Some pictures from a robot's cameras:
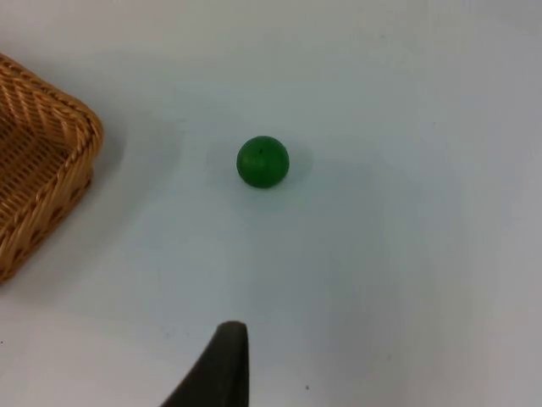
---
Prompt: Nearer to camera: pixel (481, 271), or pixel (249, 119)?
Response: pixel (481, 271)

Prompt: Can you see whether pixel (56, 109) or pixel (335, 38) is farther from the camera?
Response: pixel (335, 38)

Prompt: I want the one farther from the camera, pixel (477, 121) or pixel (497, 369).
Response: pixel (477, 121)

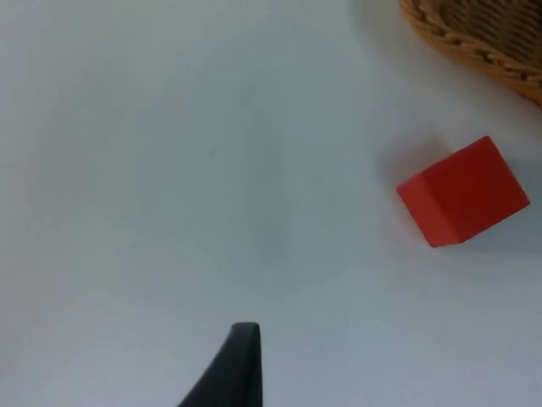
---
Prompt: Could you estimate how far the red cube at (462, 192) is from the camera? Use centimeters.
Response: 30.6

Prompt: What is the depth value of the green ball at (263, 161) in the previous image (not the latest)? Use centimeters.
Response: 42.1

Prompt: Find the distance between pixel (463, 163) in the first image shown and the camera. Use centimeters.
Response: 45.0

